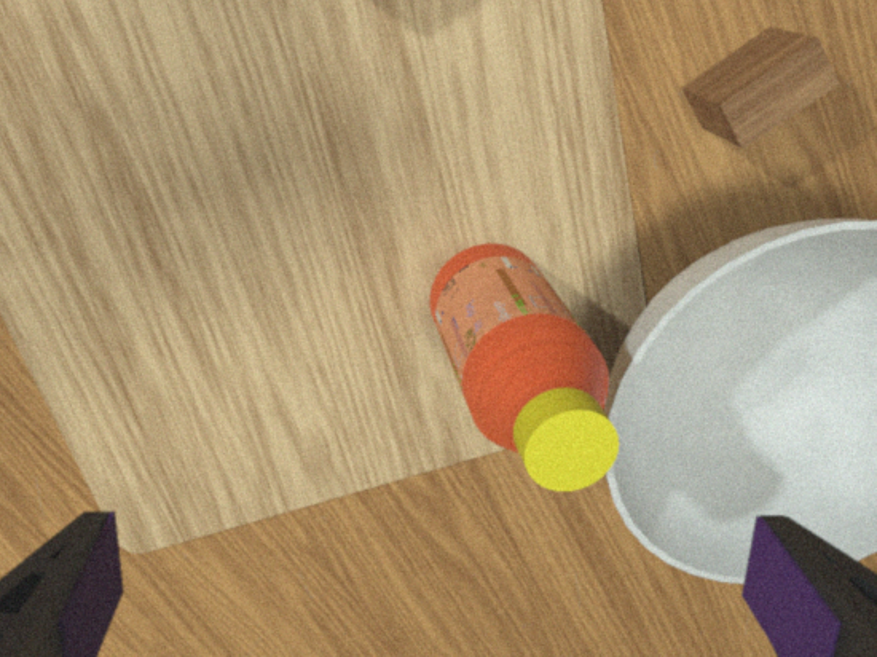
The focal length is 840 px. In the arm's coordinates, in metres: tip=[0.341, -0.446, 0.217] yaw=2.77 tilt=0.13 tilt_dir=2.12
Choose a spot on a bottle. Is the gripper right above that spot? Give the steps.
Bottle: at (525, 365)
Spot straight below the gripper: (332, 147)
Error right in the picture ≈ 0.056 m
Error up in the picture ≈ -0.051 m
Picture right, in the arm's axes = (cos(yaw), sin(yaw)) = (cos(2.77), sin(2.77)) = (-0.932, 0.363)
Picture up, in the arm's axes = (-sin(yaw), cos(yaw)) = (-0.363, -0.932)
Move = error right × picture right + error up × picture up = 0.056 × (-0.932, 0.363) + (-0.051) × (-0.363, -0.932) = (-0.034, 0.068) m
New position = tip + move = (0.341, -0.446) + (-0.034, 0.068) = (0.307, -0.378) m
Distance to move = √((-0.034)² + 0.068²) = 0.076 m
Lined up (within 0.02 m)? 0.076 ≥ 0.02, so no
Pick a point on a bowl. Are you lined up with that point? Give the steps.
Bowl: at (753, 399)
Spot straight below the gripper: (332, 147)
Error right in the picture ≈ 0.196 m
Error up in the picture ≈ -0.124 m
Picture right, in the arm's axes = (cos(yaw), sin(yaw)) = (cos(2.77), sin(2.77)) = (-0.932, 0.363)
Picture up, in the arm's axes = (-sin(yaw), cos(yaw)) = (-0.363, -0.932)
Move = error right × picture right + error up × picture up = 0.196 × (-0.932, 0.363) + (-0.124) × (-0.363, -0.932) = (-0.138, 0.187) m
New position = tip + move = (0.341, -0.446) + (-0.138, 0.187) = (0.203, -0.259) m
Distance to move = √((-0.138)² + 0.187²) = 0.232 m
Lined up (within 0.02 m)? 0.232 ≥ 0.02, so no
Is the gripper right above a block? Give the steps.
Block: at (761, 85)
Spot straight below the gripper: (332, 147)
Error right in the picture ≈ 0.154 m
Error up in the picture ≈ 0.028 m
Picture right, in the arm's axes = (cos(yaw), sin(yaw)) = (cos(2.77), sin(2.77)) = (-0.932, 0.363)
Picture up, in the arm's axes = (-sin(yaw), cos(yaw)) = (-0.363, -0.932)
Move = error right × picture right + error up × picture up = 0.154 × (-0.932, 0.363) + 0.028 × (-0.363, -0.932) = (-0.154, 0.030) m
New position = tip + move = (0.341, -0.446) + (-0.154, 0.030) = (0.187, -0.416) m
Distance to move = √((-0.154)² + 0.030²) = 0.157 m
Lined up (within 0.02 m)? 0.157 ≥ 0.02, so no
